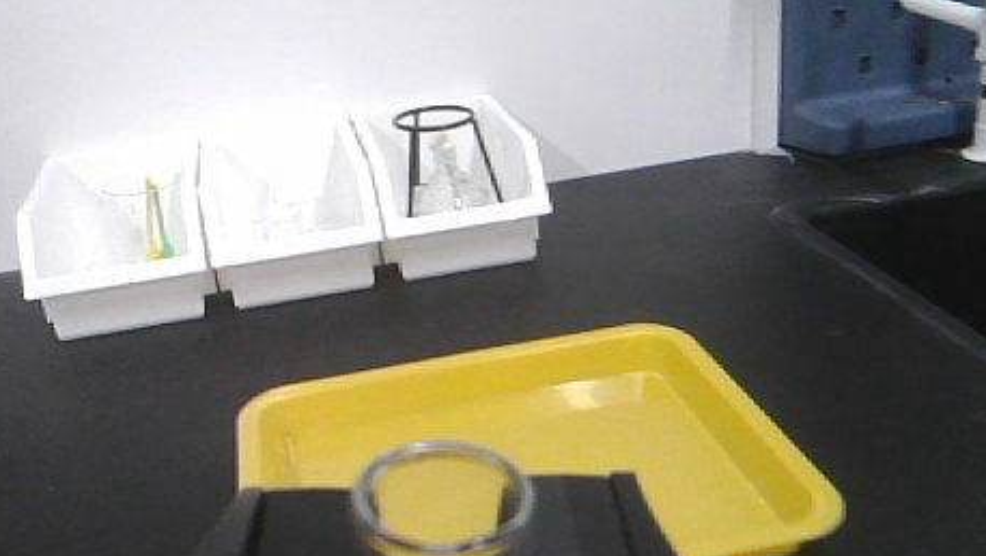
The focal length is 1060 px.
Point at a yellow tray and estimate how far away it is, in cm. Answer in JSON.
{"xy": [631, 397], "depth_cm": 76.4}
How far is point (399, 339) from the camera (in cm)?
88.2
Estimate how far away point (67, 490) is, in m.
0.72
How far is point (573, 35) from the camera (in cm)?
114.7
